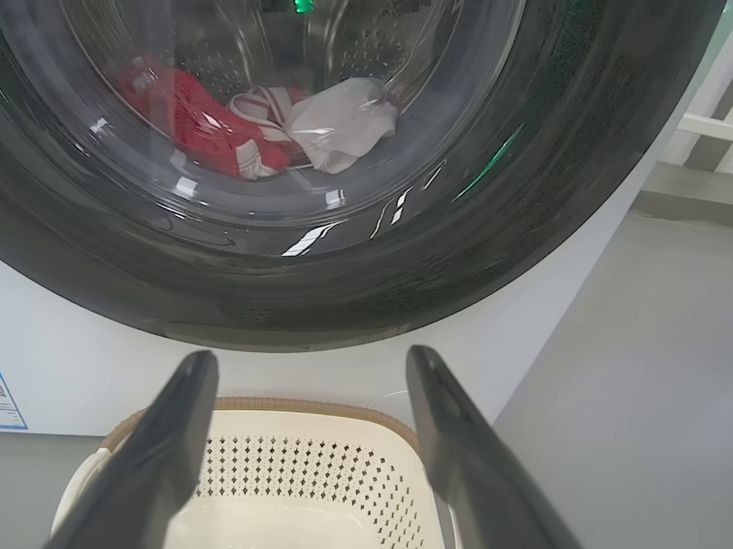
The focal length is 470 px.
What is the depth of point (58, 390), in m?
0.48
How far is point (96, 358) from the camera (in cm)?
44.8
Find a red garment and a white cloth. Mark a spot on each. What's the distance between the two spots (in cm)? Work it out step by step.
Red garment: at (221, 141), depth ≈ 39.8 cm
White cloth: at (342, 118), depth ≈ 40.9 cm
Difference in the image plane ≈ 10.5 cm
Depth difference = 40.9 − 39.8 = 1.1 cm
Total distance = √(difference in the image plane² + depth difference²) = √(10.5² + 1.1²) = 10.6 cm
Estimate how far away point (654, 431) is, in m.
0.71
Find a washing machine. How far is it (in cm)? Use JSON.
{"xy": [96, 233], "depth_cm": 32.8}
